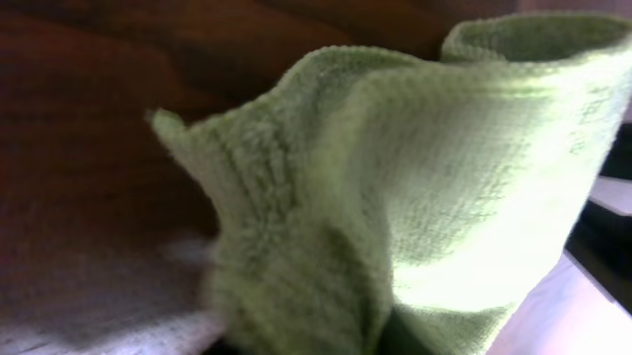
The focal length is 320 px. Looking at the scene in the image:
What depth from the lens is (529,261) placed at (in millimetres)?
118

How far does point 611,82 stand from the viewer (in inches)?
3.37

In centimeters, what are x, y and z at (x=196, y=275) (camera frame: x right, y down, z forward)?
(-3.1, 2.4, 8.0)

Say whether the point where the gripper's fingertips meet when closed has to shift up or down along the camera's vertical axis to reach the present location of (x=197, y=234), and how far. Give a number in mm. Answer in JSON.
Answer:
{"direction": "up", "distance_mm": 20}

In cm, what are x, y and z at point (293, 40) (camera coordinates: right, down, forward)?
(-0.6, -3.1, 7.3)

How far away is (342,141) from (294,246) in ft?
0.08

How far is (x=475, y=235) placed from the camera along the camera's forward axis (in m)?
0.10

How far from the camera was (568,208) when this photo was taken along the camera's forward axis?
0.354ft

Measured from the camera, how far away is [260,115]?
0.07 m

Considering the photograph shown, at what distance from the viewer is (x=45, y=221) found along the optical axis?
58mm

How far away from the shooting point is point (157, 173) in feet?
0.21

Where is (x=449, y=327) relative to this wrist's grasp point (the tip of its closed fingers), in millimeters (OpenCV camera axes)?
(50, 22, 23)

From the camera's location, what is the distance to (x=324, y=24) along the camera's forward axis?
0.07 m

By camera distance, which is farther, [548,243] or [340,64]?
[548,243]

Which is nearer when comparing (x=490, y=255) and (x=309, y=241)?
(x=309, y=241)

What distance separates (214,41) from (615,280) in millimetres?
144

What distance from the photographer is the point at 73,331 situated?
6.8 centimetres

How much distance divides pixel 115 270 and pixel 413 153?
0.07 metres

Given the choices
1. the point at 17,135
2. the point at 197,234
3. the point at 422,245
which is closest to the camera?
the point at 17,135

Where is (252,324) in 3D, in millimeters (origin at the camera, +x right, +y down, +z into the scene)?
(-13, 30, 65)

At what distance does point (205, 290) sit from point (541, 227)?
4.29 inches

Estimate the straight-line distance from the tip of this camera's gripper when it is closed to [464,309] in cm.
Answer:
6.3

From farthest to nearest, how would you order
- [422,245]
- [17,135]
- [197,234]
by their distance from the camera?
[422,245] > [197,234] > [17,135]

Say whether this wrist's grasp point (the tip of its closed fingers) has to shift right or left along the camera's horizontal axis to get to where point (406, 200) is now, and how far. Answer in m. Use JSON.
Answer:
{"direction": "right", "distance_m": 0.025}

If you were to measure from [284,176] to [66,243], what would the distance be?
0.04m

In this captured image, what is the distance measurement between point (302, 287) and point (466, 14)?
0.10m

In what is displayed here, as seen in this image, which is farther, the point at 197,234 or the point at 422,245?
the point at 422,245
